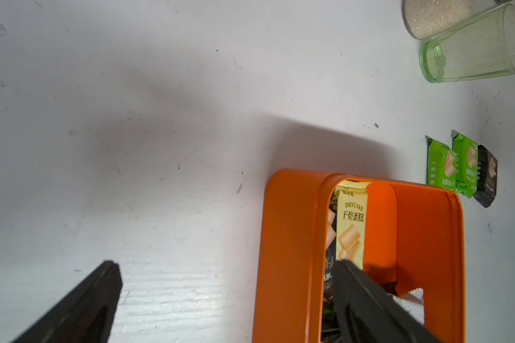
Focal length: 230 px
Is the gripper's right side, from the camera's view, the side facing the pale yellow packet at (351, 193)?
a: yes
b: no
a: yes
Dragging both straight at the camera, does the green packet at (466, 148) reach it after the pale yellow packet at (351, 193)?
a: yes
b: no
a: yes
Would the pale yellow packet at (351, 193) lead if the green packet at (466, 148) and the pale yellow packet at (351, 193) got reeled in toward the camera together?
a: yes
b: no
a: yes
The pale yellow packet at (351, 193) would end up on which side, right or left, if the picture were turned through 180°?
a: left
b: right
a: left
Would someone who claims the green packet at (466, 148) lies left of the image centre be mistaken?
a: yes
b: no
a: yes
